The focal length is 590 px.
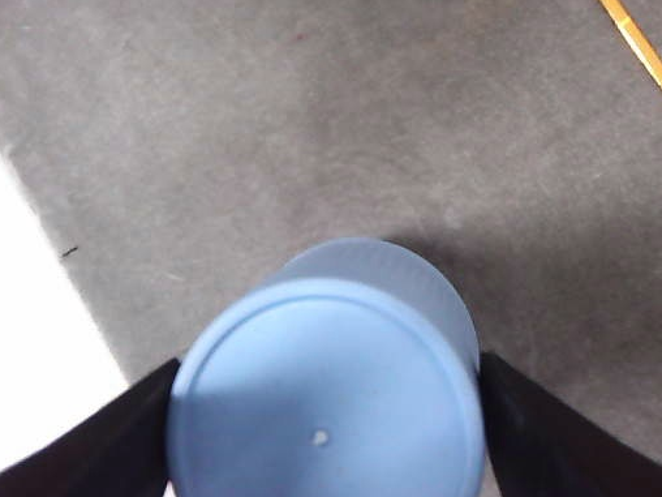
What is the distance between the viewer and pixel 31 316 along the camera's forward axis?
27.3 centimetres

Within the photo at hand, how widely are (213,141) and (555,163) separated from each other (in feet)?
0.48

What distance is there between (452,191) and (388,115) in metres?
0.04

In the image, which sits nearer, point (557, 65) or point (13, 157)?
point (557, 65)

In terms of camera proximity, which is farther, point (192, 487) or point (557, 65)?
point (557, 65)

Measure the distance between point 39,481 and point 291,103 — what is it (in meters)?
0.20

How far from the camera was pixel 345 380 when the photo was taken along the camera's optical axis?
10.5 cm

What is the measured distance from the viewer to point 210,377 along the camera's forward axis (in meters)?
0.11

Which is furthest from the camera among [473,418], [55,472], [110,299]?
[110,299]

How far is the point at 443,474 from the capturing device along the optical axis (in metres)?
0.10

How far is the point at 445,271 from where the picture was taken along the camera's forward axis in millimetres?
245

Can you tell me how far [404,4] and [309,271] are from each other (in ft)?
0.57

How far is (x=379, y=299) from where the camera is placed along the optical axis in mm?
105

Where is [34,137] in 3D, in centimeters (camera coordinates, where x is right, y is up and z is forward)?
(-13.9, 5.2, 27.5)

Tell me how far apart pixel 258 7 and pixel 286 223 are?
0.10 m

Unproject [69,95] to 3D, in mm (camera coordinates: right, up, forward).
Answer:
(-121, 71, 272)

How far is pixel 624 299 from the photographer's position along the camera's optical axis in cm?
23.4

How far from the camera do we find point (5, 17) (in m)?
0.28

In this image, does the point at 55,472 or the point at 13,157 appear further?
the point at 13,157

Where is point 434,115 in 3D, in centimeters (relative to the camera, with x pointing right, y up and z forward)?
(4.4, 5.6, 24.6)

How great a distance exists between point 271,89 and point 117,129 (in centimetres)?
7.4

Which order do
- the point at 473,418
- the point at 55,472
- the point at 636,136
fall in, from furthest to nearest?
the point at 636,136
the point at 473,418
the point at 55,472

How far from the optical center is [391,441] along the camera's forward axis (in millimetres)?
103
